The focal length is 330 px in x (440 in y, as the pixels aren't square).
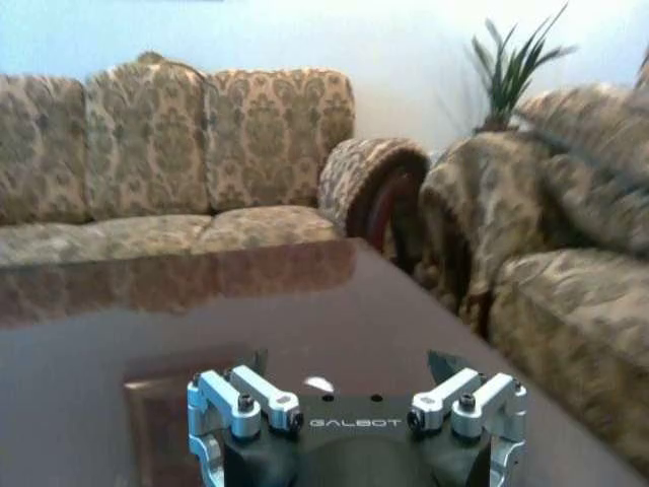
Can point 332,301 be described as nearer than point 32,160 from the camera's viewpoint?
Yes

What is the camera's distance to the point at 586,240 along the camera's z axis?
821 millimetres

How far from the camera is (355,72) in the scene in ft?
6.43

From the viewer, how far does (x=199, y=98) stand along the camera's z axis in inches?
62.52

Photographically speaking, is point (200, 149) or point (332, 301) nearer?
point (332, 301)

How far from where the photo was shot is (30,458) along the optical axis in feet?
0.78

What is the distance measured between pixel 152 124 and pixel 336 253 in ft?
4.18

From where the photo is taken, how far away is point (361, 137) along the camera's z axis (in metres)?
2.03

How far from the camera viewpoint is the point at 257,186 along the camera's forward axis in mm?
1579

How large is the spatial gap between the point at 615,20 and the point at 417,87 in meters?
1.14

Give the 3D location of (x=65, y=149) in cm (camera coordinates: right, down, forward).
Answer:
(-117.4, -33.5, 147.2)

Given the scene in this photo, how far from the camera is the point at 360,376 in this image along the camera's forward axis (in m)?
0.31

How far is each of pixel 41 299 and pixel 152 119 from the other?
1.20 m

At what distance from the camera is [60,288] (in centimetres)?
55.1

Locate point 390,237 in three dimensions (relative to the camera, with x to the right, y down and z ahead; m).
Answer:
(0.233, -0.031, 1.200)

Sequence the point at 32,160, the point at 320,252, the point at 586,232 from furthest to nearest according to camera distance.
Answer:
1. the point at 32,160
2. the point at 586,232
3. the point at 320,252

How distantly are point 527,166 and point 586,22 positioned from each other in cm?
182.9

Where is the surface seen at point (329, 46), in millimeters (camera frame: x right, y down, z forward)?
(14, -883, 1911)

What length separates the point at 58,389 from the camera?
30.8 centimetres

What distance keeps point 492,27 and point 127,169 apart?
208.0 cm

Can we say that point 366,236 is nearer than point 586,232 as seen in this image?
No

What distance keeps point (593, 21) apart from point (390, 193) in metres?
1.89

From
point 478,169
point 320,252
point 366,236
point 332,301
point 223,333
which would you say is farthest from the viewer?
point 366,236
